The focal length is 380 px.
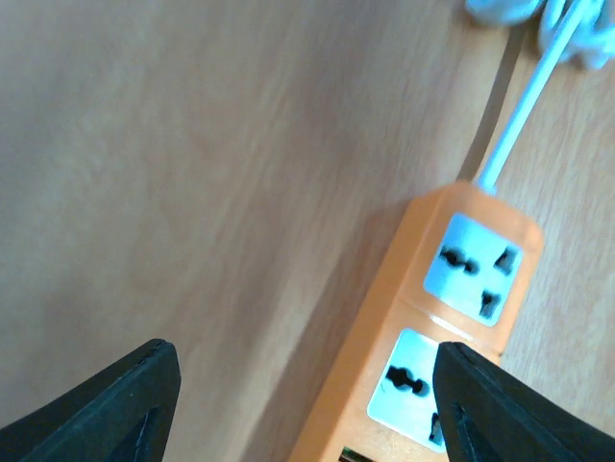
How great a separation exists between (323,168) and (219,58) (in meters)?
0.070

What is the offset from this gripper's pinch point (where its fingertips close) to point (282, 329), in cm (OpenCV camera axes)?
(-1.0, 0.9, 6.5)

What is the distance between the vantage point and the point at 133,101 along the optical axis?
16.3 cm

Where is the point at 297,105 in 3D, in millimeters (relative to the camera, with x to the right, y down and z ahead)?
(-3, -57, 175)

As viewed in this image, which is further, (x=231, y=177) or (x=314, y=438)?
(x=231, y=177)

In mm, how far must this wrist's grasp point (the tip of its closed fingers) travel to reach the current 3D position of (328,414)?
57

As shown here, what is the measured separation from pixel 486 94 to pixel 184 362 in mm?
192

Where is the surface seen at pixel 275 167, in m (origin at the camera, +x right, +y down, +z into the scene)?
(-0.013, -0.027, 0.169)

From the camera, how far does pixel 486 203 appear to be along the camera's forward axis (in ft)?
0.487

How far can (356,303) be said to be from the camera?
167mm

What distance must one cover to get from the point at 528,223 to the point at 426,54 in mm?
99

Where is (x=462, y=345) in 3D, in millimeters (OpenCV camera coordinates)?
(37, 27, 87)

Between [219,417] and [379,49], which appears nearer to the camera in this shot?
[219,417]

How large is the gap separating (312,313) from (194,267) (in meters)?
0.054

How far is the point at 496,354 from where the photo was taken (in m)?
0.141

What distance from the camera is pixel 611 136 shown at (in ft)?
0.657

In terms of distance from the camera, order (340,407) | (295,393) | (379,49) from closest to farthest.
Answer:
(340,407)
(295,393)
(379,49)

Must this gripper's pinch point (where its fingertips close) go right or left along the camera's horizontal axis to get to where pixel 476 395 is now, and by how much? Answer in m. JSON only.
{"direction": "right", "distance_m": 0.033}

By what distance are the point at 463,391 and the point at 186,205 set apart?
12.6 cm

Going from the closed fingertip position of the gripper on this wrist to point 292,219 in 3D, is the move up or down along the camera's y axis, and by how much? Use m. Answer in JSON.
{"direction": "up", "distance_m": 0.037}

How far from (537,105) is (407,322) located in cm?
14.3

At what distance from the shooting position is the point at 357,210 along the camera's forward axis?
17.3 centimetres

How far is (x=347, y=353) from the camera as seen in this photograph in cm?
15.4

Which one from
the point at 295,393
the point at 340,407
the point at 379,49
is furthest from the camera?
the point at 379,49

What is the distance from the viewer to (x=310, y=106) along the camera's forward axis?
6.92 inches

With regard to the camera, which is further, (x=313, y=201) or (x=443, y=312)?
(x=313, y=201)

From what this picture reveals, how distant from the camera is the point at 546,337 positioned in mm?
179
